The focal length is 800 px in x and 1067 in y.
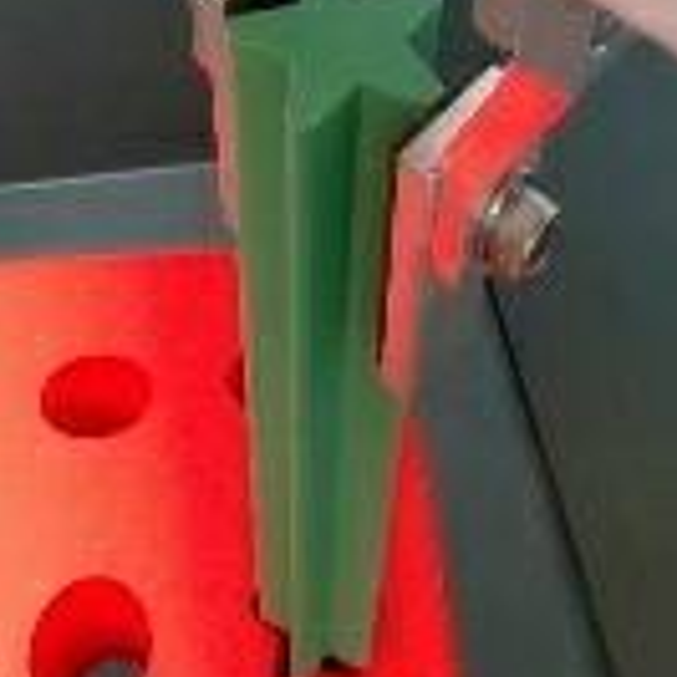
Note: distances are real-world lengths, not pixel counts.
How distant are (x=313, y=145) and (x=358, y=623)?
126 millimetres

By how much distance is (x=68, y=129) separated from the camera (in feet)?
1.218

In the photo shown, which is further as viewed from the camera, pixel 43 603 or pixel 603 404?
pixel 603 404

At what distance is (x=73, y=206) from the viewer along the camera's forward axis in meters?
0.375

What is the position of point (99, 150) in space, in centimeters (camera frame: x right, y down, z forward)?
(-11.5, -6.7, 38.1)

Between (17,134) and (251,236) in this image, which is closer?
(251,236)

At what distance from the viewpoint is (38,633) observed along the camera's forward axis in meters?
0.229

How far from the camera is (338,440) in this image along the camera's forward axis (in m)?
0.169

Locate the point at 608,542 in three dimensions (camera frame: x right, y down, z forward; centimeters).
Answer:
(10.3, 5.8, 30.3)

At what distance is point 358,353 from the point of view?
0.153 m

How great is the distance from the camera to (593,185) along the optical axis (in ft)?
1.140

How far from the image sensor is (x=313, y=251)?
5.09 inches

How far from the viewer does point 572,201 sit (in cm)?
35.4

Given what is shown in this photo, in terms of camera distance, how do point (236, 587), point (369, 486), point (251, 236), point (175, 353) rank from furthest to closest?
point (175, 353) → point (236, 587) → point (369, 486) → point (251, 236)

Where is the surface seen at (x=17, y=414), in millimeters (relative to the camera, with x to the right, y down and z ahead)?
(-107, 19, 261)

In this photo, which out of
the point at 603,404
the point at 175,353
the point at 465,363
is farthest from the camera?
the point at 465,363

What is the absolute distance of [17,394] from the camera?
0.869ft

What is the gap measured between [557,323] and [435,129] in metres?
0.245

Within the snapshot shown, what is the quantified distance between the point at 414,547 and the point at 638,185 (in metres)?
0.158

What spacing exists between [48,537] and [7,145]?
18.1 cm

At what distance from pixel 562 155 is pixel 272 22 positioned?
0.260 meters

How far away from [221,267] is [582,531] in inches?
6.29

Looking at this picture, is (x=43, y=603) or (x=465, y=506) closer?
(x=43, y=603)
